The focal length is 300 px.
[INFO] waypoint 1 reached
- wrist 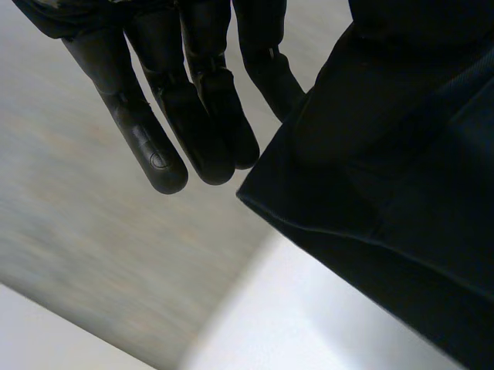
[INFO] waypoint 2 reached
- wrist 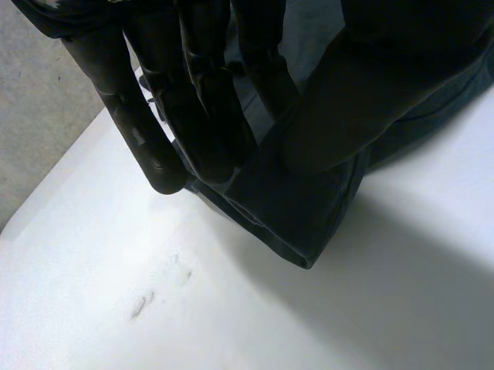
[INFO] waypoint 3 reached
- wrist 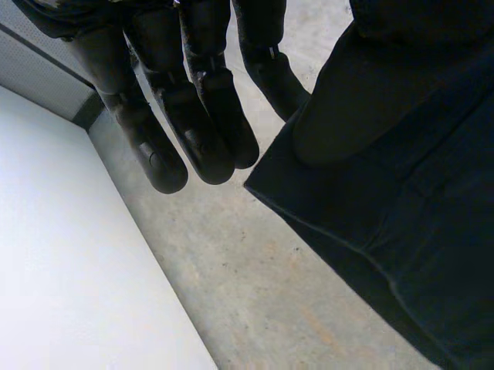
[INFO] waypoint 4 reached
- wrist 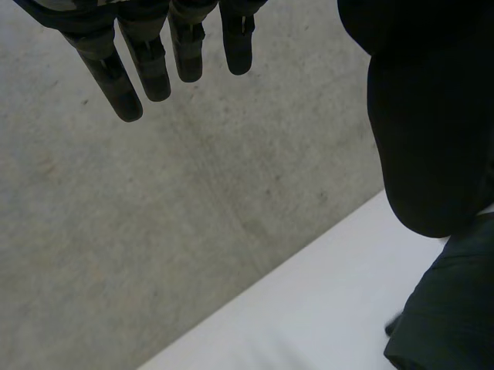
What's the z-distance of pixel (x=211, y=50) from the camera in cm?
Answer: 65.8 cm
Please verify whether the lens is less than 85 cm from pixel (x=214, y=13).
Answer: yes
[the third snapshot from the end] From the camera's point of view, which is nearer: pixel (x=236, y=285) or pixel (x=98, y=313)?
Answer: pixel (x=236, y=285)
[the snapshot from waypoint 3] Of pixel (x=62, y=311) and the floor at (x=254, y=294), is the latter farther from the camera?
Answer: yes
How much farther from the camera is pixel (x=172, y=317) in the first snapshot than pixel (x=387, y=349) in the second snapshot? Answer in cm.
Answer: 48.4 cm
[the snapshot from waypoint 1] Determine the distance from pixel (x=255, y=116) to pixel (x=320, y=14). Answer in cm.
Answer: 25.9 cm
